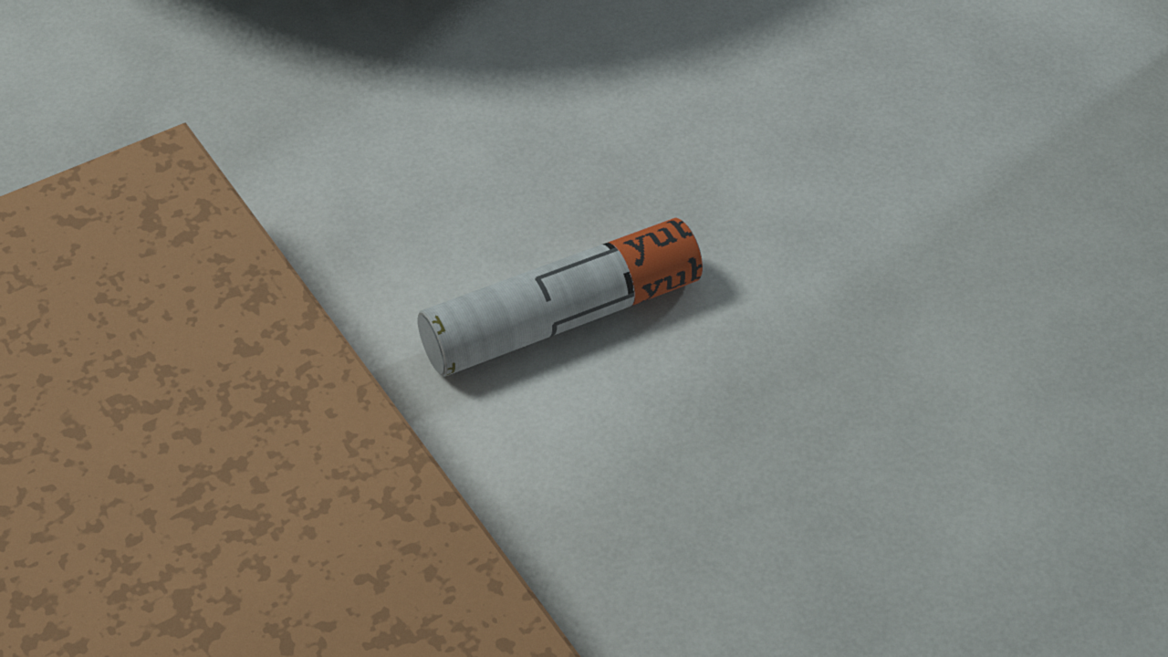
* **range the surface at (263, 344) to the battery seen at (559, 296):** 4.7cm.
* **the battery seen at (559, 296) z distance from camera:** 29.6cm.
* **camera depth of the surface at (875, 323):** 30.5cm.
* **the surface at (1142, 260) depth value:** 31.4cm.
